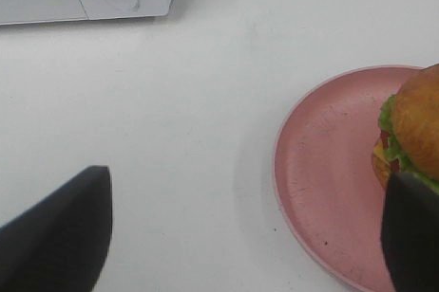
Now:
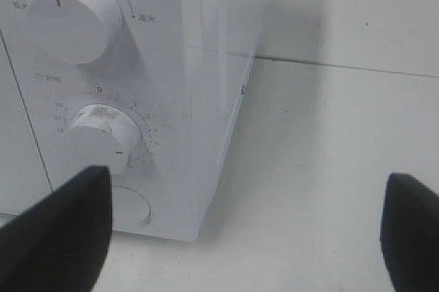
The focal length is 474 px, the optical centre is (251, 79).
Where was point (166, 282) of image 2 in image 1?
[156, 39]
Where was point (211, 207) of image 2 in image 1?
[176, 2]
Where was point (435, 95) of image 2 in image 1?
out of view
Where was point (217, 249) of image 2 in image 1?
[182, 21]
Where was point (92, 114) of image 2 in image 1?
out of view
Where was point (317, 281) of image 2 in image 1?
[241, 23]
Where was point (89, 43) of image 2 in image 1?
out of view
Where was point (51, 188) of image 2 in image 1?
out of view
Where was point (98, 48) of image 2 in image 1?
out of view
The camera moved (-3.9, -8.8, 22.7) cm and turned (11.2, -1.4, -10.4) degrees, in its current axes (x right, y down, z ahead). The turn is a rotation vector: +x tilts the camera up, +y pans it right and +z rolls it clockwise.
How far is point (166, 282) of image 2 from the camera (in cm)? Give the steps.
Match in image 1: (156, 39)
Lens distortion: small
Without the rotation = (156, 39) rotated by (-11.2, 1.4, 10.4) degrees = (168, 116)
Parallax in y = 116 - 282 = -166 px
Pixels from centre = 116 - 79 = 37 px
Depth = (focal length × move down - pixels from centre × move ahead) / parallax = (474 × (-8.8) - 37 × 22.7) / (-166) = (-4171.2 - 839.9) / (-166) = -5011.1 / (-166) = 30.2 cm
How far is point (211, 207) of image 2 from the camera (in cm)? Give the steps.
Match in image 1: (176, 2)
Lens distortion: small
Without the rotation = (176, 2) rotated by (-11.2, 1.4, 10.4) degrees = (195, 84)
Parallax in y = 84 - 207 = -123 px
Pixels from centre = 84 - 79 = 5 px
Depth = (focal length × move down - pixels from centre × move ahead) / parallax = (474 × (-8.8) - 5 × 22.7) / (-123) = (-4171.2 - 113.5) / (-123) = -4284.7 / (-123) = 34.8 cm
